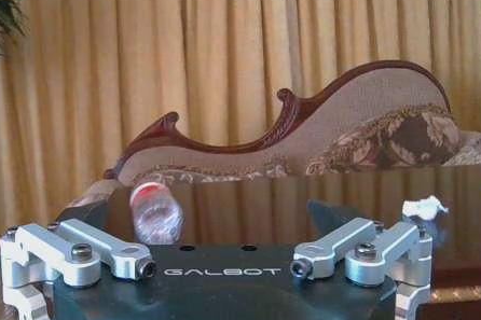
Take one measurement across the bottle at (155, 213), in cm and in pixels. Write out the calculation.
Actual span ≈ 6.5 cm
Edge pixels: (132, 213), (181, 213)
Apparent span = 181 - 132 = 49 px
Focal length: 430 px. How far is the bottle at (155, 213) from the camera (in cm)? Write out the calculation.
Distance = focal length × actual span / apparent span = 430 × 6.5 / 49 = 57.0 cm
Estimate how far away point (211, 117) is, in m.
2.61
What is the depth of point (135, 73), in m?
2.59
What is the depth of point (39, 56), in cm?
255.5
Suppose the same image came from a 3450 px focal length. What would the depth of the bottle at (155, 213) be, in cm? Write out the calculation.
Distance = focal length × actual span / apparent span = 3450 × 6.5 / 49 = 457.7 cm
